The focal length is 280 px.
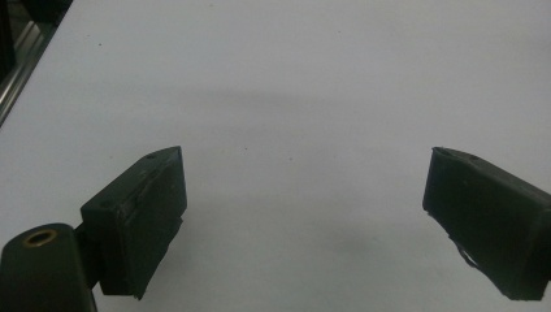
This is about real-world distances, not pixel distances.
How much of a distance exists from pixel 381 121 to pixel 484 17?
158mm

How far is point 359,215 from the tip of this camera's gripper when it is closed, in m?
0.03

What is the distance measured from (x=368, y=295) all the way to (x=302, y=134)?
7.6 cm

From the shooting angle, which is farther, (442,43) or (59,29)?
(442,43)

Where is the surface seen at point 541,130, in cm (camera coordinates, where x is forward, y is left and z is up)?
(16.5, -15.7, 1.5)

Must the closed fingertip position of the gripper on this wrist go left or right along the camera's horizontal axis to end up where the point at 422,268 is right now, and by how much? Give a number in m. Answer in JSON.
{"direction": "right", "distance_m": 0.051}

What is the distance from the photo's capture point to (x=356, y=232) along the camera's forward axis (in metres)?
0.12

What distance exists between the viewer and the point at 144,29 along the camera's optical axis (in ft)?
0.54

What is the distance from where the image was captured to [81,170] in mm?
119

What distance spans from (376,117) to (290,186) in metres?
0.07

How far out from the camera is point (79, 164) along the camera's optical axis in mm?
120

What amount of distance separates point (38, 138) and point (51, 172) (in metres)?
0.02

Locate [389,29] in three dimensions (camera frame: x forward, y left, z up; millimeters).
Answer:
(197, -80, 89)

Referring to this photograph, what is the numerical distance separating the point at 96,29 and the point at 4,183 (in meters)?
0.10

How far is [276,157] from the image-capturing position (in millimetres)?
133

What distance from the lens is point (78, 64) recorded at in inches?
5.77

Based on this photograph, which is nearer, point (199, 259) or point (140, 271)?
point (140, 271)

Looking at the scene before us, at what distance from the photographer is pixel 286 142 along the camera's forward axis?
5.43 inches

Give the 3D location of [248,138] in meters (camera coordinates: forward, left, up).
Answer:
(0.136, 0.013, 0.009)

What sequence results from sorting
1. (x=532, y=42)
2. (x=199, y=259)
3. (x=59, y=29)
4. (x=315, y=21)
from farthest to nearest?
1. (x=532, y=42)
2. (x=315, y=21)
3. (x=59, y=29)
4. (x=199, y=259)

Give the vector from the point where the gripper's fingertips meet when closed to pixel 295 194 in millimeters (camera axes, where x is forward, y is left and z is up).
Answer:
(12, 1, -9)

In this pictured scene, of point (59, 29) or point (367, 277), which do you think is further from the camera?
point (59, 29)

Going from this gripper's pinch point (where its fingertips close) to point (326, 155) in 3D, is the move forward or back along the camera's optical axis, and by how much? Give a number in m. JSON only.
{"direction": "forward", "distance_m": 0.023}

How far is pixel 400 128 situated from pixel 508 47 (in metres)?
0.13

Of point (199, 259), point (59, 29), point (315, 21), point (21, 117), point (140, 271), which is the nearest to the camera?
point (140, 271)

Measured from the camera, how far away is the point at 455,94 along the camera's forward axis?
17.2cm

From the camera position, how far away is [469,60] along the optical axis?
0.19 m
